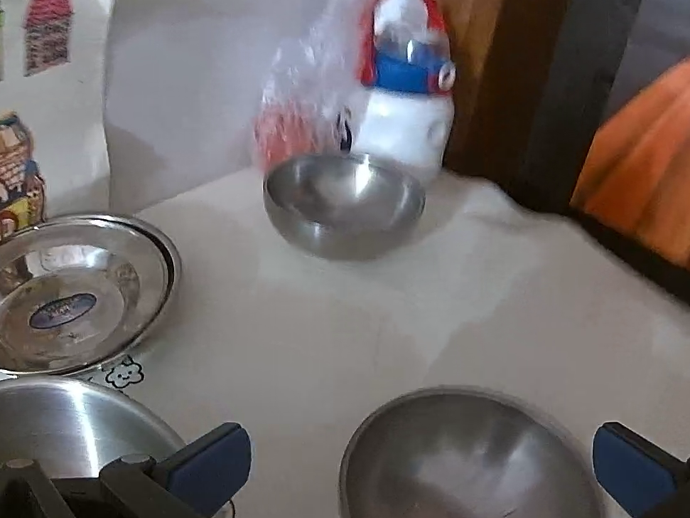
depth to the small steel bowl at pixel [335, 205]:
43 cm.
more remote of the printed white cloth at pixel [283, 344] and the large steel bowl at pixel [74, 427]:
The printed white cloth.
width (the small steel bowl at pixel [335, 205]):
12 cm.
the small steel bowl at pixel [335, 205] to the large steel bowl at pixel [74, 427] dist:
28 cm.
